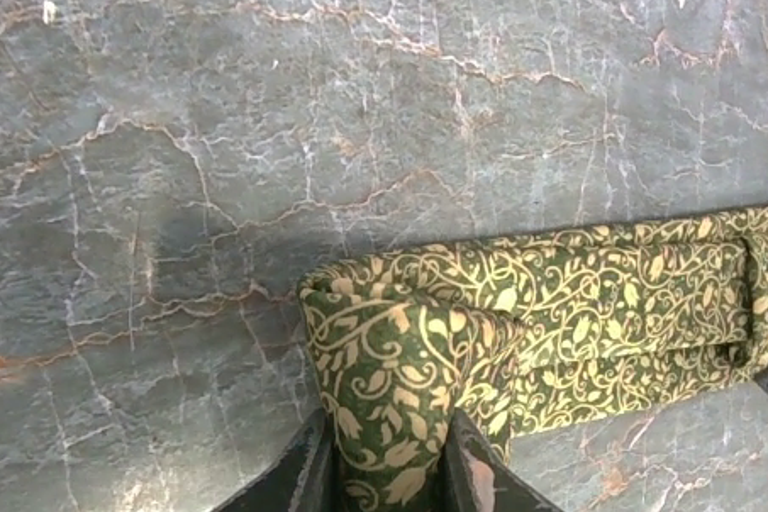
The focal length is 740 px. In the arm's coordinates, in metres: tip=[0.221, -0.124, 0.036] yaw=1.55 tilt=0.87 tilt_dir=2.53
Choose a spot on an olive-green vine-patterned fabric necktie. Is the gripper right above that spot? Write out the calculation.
Olive-green vine-patterned fabric necktie: pixel (563, 328)
Spot straight below the gripper: (321, 390)
Offset right in the picture ≈ 0.067 m
Offset up in the picture ≈ 0.009 m
Picture right, in the arm's axes = (cos(yaw), sin(yaw)) = (cos(1.55), sin(1.55)) = (0.021, 1.000)
Picture up, in the arm's axes = (-sin(yaw), cos(yaw)) = (-1.000, 0.021)
Move = offset right × picture right + offset up × picture up = 0.067 × (0.021, 1.000) + 0.009 × (-1.000, 0.021) = (-0.008, 0.067) m
New position = tip + move = (0.221, -0.124) + (-0.008, 0.067) = (0.213, -0.057) m
Distance to move = √((-0.008)² + 0.067²) = 0.067 m
Lined up (within 0.02 m)? 0.067 ≥ 0.02, so no
